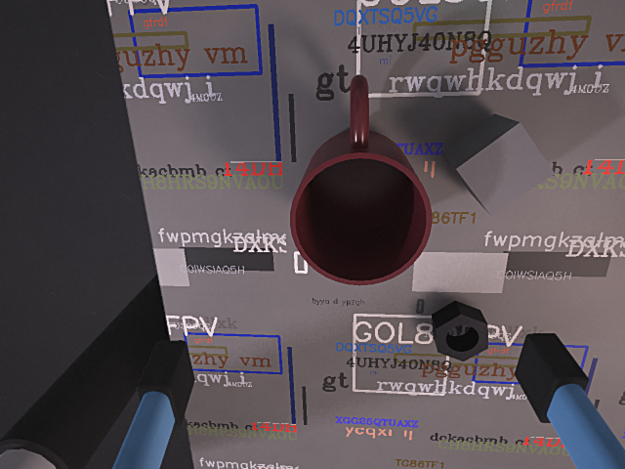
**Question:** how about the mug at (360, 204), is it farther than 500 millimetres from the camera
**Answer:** No.

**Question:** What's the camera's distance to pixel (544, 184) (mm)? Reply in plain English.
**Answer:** I'd say 291 millimetres.

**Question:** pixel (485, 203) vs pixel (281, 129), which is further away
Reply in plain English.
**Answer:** Pixel (281, 129), it's more distant.

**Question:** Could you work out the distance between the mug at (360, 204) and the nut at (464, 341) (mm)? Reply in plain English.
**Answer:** 143 millimetres

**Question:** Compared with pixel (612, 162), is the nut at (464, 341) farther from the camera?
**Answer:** Yes.

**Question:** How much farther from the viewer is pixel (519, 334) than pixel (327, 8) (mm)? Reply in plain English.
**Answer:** My estimate is 76 millimetres.

